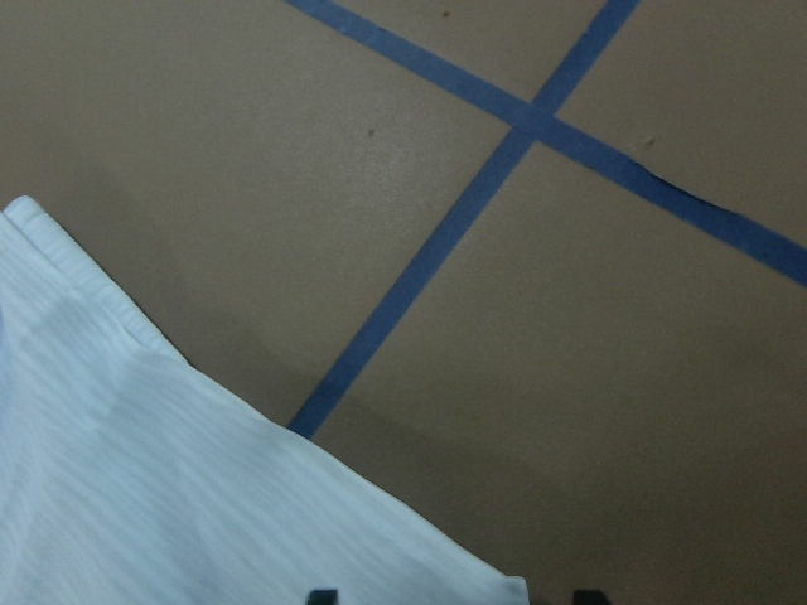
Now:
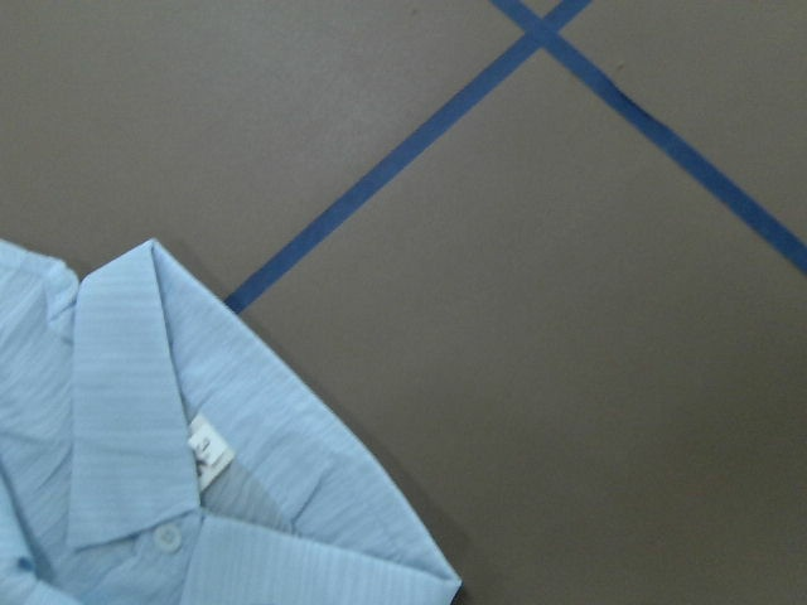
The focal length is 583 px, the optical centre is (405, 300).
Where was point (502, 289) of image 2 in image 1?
[546, 488]
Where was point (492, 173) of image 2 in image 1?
[502, 321]
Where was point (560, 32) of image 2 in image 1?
[557, 115]
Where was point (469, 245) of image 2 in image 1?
[489, 428]
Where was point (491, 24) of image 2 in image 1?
[466, 126]
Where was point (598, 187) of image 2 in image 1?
[654, 316]
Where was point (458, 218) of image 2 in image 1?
[468, 392]
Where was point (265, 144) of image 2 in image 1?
[224, 331]
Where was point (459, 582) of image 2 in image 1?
out of view
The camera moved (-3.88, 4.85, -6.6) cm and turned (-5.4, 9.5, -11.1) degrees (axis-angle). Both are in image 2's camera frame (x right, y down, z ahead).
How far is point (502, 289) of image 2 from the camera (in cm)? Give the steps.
Same point in image 1: (546, 488)
Lens distortion: small
With the camera's turn undone = (546, 488) rotated by (5.4, -9.5, 11.1) degrees = (413, 439)
Shift in y = 439 - 289 = 150 px
Pixels from centre = 439 - 300 = 139 px
Depth = (focal length × move down - pixels from centre × move ahead) / shift = (583 × 4.85 - 139 × (-6.6)) / 150 = (2827.55 - (-917.4)) / 150 = 3744.95 / 150 = 25.0 cm
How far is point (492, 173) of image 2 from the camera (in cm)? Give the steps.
Same point in image 1: (502, 321)
Lens distortion: small
With the camera's turn undone = (502, 321) rotated by (5.4, -9.5, 11.1) degrees = (405, 275)
Shift in y = 275 - 173 = 102 px
Pixels from centre = 275 - 300 = -25 px
Depth = (focal length × move down - pixels from centre × move ahead) / shift = (583 × 4.85 - (-25) × (-6.6)) / 102 = (2827.55 - 165) / 102 = 2662.55 / 102 = 26.1 cm
